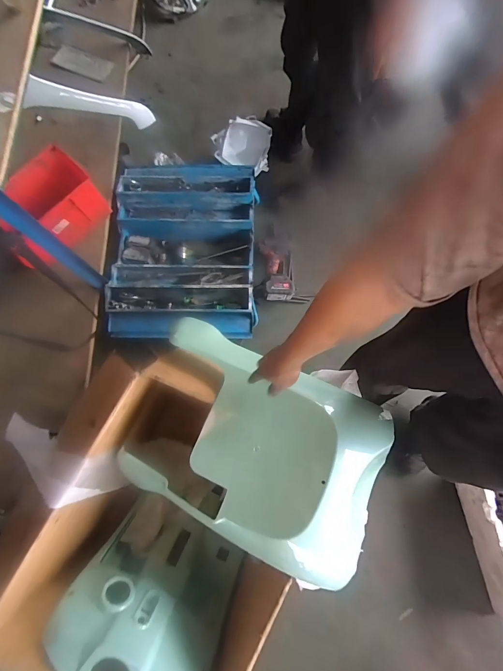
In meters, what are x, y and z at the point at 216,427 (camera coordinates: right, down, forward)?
(-0.075, 0.201, 0.679)

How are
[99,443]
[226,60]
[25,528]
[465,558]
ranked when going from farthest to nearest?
1. [226,60]
2. [465,558]
3. [25,528]
4. [99,443]

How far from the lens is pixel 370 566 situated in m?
1.062

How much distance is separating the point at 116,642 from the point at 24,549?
0.540m

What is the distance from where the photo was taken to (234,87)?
58.74 inches

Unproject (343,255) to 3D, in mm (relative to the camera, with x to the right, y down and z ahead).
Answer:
(482, -417, 1634)

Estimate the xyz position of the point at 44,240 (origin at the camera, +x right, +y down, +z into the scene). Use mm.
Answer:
(-532, -243, 800)

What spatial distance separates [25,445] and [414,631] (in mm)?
1343

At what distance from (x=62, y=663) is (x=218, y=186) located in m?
1.348

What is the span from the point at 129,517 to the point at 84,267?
2.525ft

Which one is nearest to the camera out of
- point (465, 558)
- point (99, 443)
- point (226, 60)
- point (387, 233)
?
point (99, 443)

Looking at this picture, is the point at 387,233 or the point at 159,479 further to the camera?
the point at 387,233

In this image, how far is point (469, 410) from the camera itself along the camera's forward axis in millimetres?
541

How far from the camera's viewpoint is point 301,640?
0.996 meters

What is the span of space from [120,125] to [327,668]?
6.809 feet

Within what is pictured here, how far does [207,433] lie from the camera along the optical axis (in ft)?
2.217

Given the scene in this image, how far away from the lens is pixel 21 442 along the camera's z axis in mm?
863

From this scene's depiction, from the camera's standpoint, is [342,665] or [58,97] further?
[58,97]

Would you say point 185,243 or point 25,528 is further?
point 185,243

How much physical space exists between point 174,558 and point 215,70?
184.6 centimetres

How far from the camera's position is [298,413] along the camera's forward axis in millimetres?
711

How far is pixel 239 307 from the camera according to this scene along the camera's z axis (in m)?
1.113

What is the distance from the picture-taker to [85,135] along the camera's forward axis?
48.36 inches
